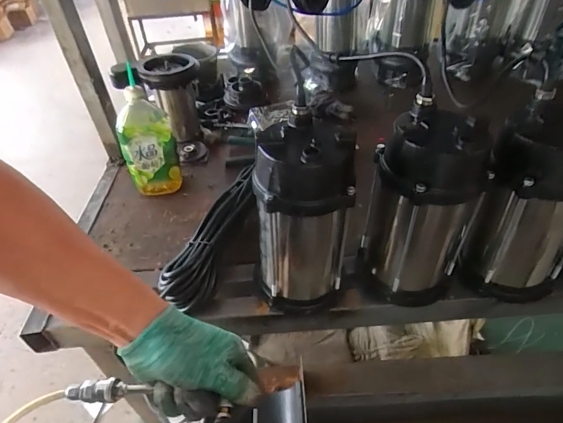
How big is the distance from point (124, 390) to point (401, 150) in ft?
1.297

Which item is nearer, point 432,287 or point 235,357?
point 235,357

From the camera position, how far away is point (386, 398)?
1.548 feet

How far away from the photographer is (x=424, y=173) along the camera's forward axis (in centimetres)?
42.2

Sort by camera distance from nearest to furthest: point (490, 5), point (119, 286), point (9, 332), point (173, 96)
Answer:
1. point (119, 286)
2. point (173, 96)
3. point (490, 5)
4. point (9, 332)

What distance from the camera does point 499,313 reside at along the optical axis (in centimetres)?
58.1

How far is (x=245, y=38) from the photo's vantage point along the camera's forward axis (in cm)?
118.9

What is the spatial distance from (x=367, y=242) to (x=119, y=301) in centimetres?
37.3

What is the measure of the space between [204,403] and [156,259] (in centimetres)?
35.4

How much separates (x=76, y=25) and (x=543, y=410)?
3.486ft

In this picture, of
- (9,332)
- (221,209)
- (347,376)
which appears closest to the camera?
(347,376)

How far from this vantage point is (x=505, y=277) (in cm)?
54.2

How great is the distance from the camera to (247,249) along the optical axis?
0.667 metres

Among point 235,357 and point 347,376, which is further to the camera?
point 347,376

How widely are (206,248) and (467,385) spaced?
395 mm

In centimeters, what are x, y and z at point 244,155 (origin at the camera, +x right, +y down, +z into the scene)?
(-8.7, -12.9, 87.1)

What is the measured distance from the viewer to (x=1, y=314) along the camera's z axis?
1535mm

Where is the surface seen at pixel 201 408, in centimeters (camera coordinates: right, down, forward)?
(-7.5, 18.4, 35.1)

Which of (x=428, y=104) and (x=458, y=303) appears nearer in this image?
(x=428, y=104)

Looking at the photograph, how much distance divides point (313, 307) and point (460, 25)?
1019 millimetres

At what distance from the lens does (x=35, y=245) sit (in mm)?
323

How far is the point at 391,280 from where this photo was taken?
1.747ft

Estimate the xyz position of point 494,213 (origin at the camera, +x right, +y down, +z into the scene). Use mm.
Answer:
(290, 3, 510)
